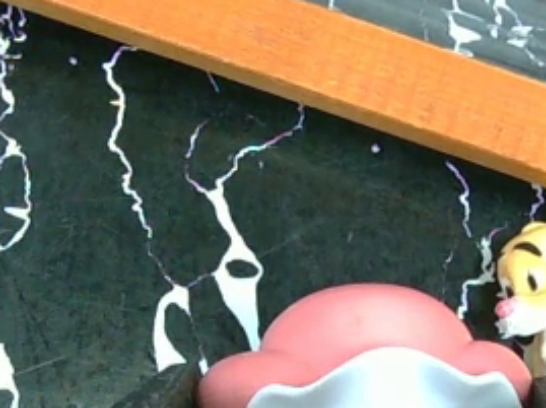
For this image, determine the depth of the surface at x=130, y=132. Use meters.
0.196 m.
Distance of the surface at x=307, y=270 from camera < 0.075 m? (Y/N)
N.
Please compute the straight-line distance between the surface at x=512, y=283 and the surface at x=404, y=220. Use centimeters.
3.3 cm.
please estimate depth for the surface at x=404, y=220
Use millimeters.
187 mm.
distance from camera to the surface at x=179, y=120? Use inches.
7.7 in.
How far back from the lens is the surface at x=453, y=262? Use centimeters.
18.3 cm.
